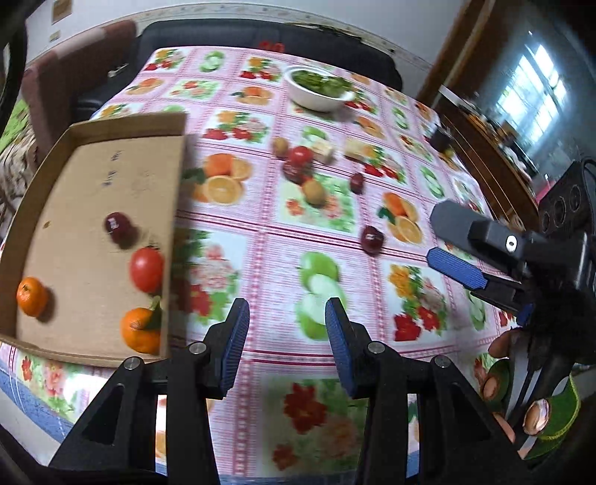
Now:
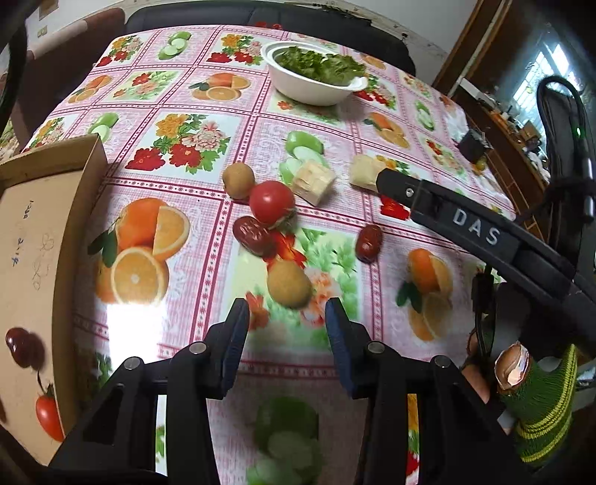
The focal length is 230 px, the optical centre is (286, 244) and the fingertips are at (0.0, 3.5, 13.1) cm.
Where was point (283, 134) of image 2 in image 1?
[301, 127]
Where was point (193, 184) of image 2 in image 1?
[251, 148]
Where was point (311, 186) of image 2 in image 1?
[321, 151]
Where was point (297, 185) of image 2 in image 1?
[313, 151]
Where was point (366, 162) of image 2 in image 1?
[353, 143]
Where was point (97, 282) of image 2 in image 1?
[195, 192]
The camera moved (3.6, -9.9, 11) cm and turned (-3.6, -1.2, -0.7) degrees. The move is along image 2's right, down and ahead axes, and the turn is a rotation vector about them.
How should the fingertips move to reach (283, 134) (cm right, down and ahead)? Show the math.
In image 1: (301, 127)
Lens distortion: too large to triangulate
Depth ≈ 22.0 cm
Right of the camera ≈ -0.3 cm
Down from the camera ≈ -11.4 cm
Offset = (right, down, depth) - fingertips = (-0.3, -11.4, 22.0) - (0.0, 3.5, 13.1) = (-0.3, -14.9, 8.9) cm
If I closed now, would that point be between the fingertips? no
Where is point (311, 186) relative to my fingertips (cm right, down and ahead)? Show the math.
In image 1: (321, 151)
Lens distortion: too large to triangulate
Depth ≈ 17.0 cm
Right of the camera = (x - centre x) * depth / focal length = (311 - 286) * 17.0 / 230 = 1.8 cm
Down from the camera = (y - centre y) * depth / focal length = (186 - 244) * 17.0 / 230 = -4.3 cm
Offset = (right, down, depth) - fingertips = (1.8, -4.3, 17.0) - (0.0, 3.5, 13.1) = (1.8, -7.8, 3.9) cm
If I closed now, would that point be between the fingertips? no
